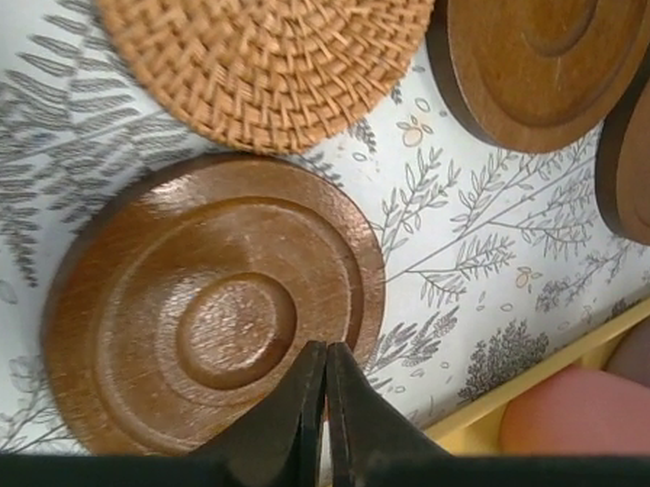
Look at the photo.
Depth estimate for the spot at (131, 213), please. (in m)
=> 0.148 m
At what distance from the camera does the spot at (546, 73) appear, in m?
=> 0.206 m
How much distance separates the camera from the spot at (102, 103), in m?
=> 0.144 m
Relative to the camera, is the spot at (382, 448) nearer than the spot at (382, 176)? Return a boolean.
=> True
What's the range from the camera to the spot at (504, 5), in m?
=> 0.187 m
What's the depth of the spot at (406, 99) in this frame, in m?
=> 0.190 m
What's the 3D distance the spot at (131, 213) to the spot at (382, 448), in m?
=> 0.099 m
